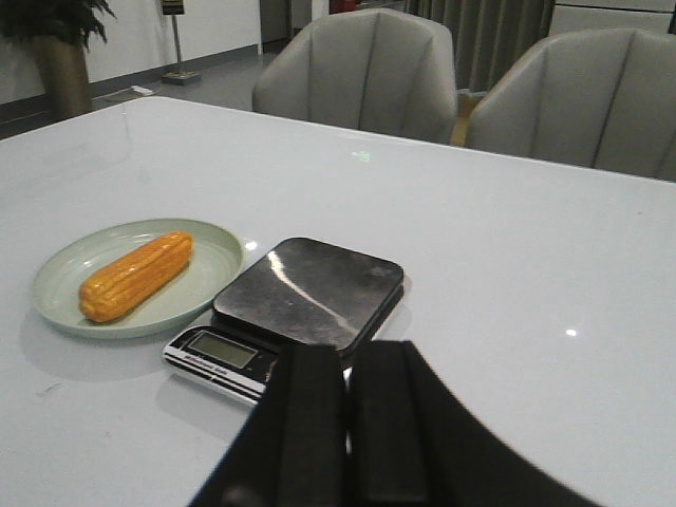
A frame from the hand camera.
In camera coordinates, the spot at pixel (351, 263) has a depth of 50.0cm.
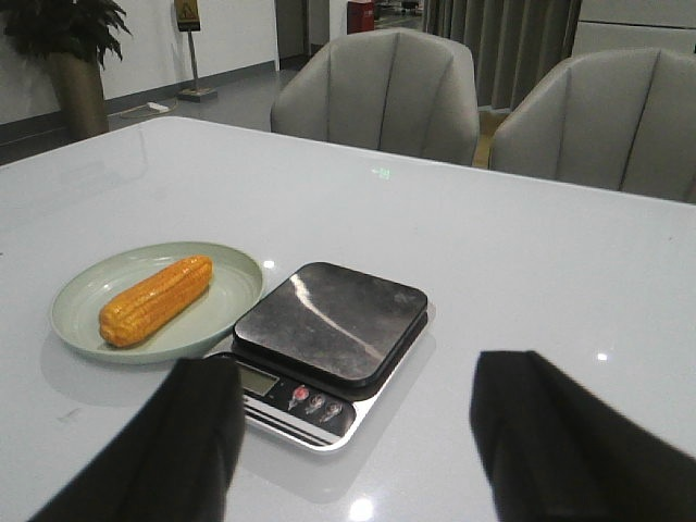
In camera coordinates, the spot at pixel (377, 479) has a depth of 36.7cm.
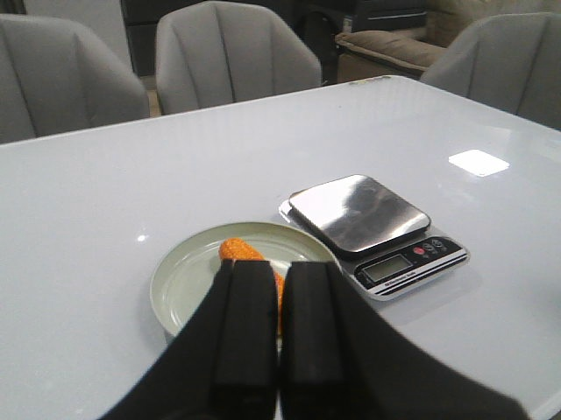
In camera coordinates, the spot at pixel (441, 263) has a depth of 47.6cm.
